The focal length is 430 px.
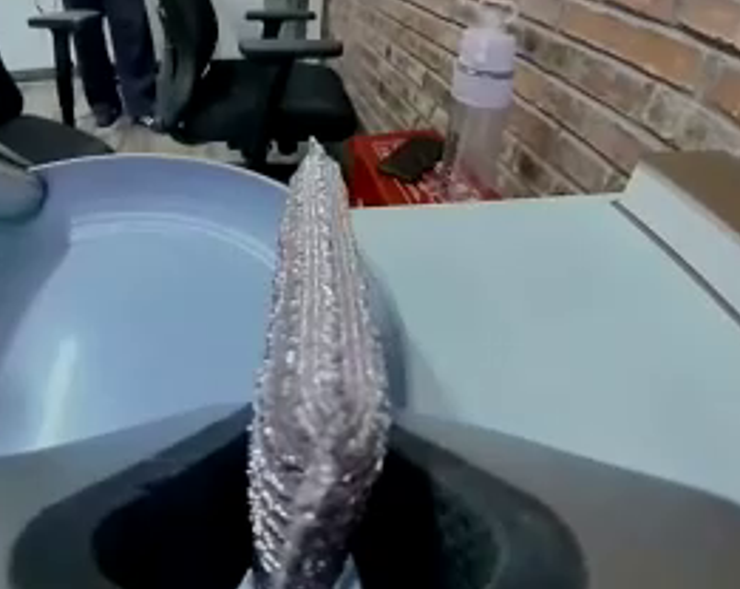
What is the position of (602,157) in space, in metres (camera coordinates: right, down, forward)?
(0.311, -0.168, 0.521)

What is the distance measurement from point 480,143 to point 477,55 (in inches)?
5.03

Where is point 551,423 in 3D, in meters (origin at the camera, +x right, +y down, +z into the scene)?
(0.080, 0.059, 0.191)

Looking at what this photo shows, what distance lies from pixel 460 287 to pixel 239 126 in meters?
1.009

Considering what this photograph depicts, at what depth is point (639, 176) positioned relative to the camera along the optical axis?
0.302 meters

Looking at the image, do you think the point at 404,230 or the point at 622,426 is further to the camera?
the point at 404,230

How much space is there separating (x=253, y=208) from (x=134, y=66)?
6.549ft

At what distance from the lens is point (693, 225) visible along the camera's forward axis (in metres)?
0.268

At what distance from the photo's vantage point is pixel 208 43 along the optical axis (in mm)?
1046

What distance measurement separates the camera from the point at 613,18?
439 millimetres

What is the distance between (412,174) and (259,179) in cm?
55.8

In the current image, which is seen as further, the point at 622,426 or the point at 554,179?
the point at 554,179

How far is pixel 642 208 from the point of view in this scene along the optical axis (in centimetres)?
30.5

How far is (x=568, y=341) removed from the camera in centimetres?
22.5

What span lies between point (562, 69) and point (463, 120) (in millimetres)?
166

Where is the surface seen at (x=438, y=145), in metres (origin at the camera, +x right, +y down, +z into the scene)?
(0.140, -0.288, 0.812)

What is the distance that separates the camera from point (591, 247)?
0.953 ft

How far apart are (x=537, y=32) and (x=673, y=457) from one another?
61.7 cm

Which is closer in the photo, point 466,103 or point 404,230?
point 404,230

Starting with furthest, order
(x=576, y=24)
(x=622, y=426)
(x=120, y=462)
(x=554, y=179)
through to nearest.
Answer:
(x=554, y=179)
(x=576, y=24)
(x=622, y=426)
(x=120, y=462)

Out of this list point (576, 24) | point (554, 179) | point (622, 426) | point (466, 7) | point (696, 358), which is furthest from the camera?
point (466, 7)

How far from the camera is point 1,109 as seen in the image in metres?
0.824

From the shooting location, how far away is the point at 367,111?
129.9 centimetres
